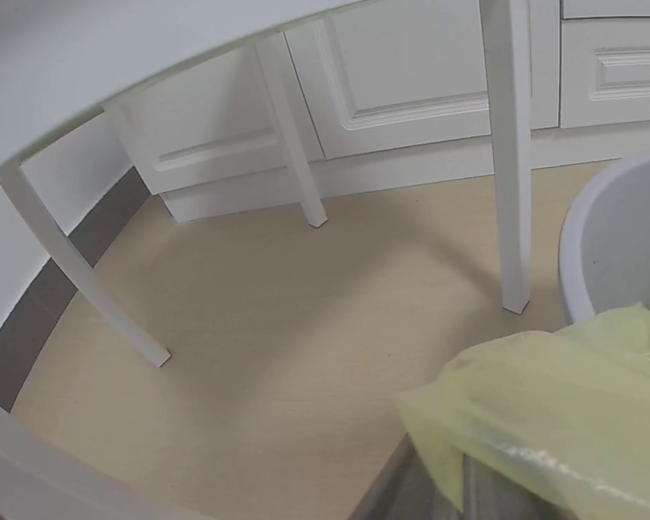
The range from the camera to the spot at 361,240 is 566 millimeters.
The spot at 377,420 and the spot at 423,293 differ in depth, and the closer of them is the spot at 377,420.
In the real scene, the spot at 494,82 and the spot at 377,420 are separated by 329 millimeters, point to point.
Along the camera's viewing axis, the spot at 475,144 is 534 millimeters out.
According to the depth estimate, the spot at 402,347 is 402 millimeters from the camera.
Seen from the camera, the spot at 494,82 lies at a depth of 215 millimeters.
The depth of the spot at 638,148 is 448 millimeters.
